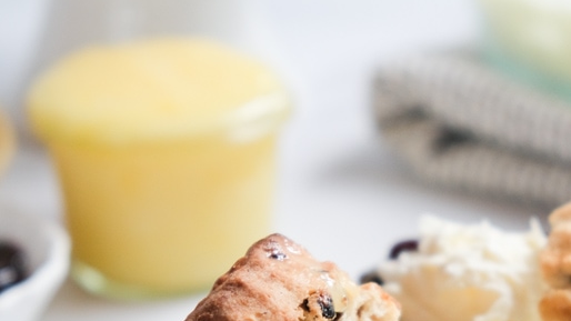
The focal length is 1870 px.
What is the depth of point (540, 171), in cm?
52.8
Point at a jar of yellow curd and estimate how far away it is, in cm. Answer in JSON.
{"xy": [160, 160], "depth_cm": 46.5}
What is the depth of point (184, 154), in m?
0.47
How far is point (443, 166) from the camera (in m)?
0.55
